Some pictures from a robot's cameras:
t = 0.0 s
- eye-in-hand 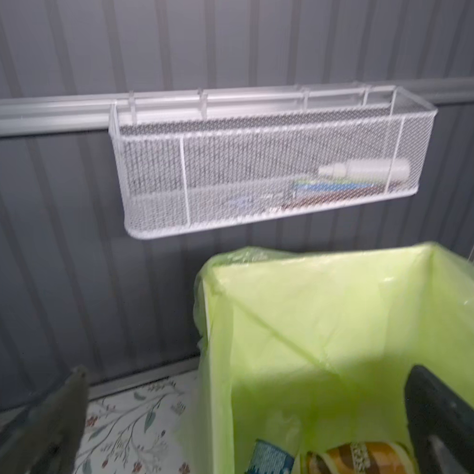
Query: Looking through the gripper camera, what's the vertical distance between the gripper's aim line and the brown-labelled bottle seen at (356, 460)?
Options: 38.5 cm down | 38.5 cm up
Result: 38.5 cm down
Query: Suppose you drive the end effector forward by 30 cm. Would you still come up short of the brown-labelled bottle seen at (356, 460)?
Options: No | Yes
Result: No
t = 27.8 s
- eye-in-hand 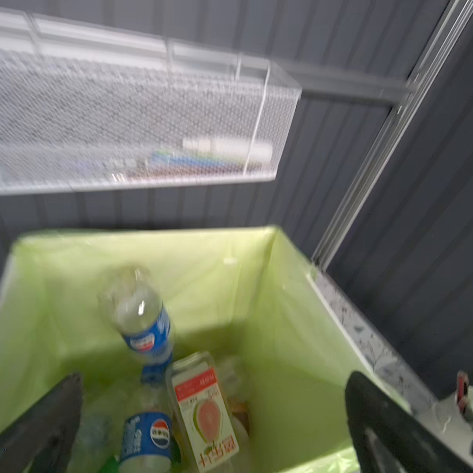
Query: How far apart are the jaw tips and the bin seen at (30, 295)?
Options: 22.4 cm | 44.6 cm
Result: 22.4 cm
